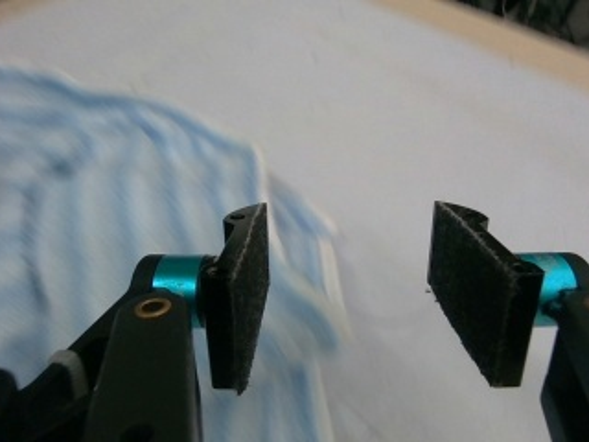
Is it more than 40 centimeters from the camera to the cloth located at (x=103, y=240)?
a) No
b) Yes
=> a
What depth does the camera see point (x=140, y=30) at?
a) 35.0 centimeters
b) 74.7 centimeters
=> a
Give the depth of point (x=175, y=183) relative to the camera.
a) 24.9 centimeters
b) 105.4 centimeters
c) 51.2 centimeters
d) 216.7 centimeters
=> a
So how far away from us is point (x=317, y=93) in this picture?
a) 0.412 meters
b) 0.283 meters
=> b
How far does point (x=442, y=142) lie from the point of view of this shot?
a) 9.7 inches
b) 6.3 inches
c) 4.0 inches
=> a
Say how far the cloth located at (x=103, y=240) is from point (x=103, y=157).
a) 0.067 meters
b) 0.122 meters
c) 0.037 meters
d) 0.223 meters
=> a
